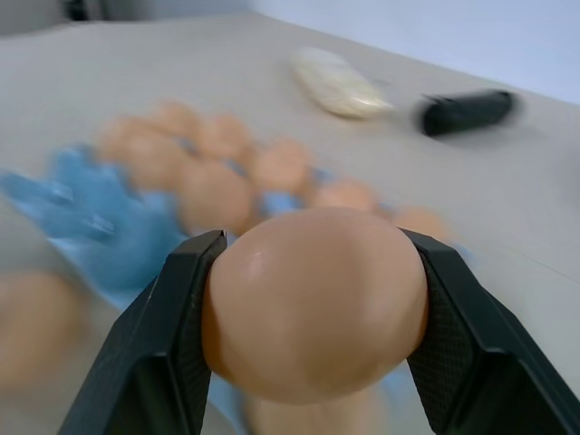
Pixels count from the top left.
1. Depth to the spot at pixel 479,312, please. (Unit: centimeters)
6.1 centimeters.
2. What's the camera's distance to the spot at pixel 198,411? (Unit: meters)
0.066 meters.
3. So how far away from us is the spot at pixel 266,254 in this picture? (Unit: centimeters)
6.9 centimeters.
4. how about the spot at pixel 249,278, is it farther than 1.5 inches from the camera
Yep.
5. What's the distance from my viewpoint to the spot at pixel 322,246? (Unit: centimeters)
7.0 centimeters.
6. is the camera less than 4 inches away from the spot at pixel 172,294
Yep.
